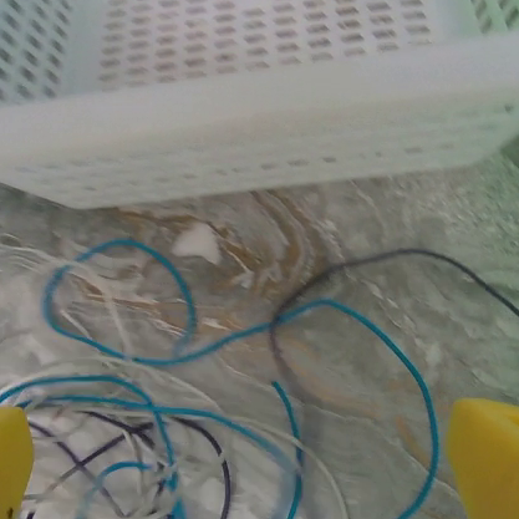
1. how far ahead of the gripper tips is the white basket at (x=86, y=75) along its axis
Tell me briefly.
0.206 metres more.
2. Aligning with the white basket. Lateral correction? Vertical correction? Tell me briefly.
0.079 metres left and 0.043 metres up, then it's aligned.
